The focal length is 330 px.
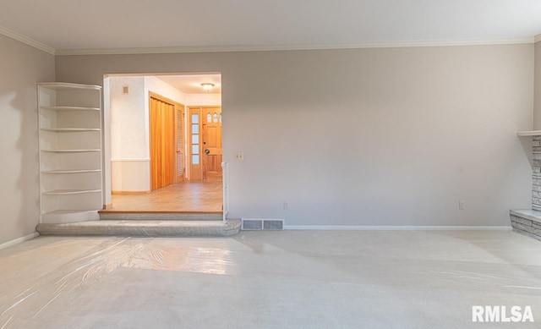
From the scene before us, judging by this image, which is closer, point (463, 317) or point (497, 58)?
point (463, 317)

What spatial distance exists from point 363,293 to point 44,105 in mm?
4902

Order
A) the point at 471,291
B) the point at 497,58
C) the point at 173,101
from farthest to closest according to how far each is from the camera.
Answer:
the point at 173,101 → the point at 497,58 → the point at 471,291

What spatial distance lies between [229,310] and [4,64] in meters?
4.14

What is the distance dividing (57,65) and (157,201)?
2.61 meters

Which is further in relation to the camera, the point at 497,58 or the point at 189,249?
the point at 497,58

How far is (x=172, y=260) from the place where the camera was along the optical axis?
354 cm

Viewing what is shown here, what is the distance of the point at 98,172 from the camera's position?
5.04m

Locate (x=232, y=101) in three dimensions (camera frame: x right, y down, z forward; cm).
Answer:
(-56, -94, 486)

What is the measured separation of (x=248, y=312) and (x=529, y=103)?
4.84 m

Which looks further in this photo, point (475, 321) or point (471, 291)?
point (471, 291)

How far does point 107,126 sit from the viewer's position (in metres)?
5.16

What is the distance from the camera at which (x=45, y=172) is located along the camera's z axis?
4.70 metres

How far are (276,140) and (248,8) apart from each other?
6.30ft

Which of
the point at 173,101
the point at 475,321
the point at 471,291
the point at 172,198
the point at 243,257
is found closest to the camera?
the point at 475,321

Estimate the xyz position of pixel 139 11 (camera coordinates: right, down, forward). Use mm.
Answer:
(-1425, -1670, 3568)

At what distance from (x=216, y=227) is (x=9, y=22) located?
3.50 meters

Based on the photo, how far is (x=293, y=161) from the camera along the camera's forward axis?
4.86 meters

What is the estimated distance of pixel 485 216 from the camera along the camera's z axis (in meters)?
4.74

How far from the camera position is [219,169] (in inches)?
370

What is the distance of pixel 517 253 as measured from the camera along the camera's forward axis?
3682 mm

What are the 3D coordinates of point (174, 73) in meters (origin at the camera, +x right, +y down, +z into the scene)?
(-1.44, -1.37, 4.91)

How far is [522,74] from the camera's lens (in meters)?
4.63
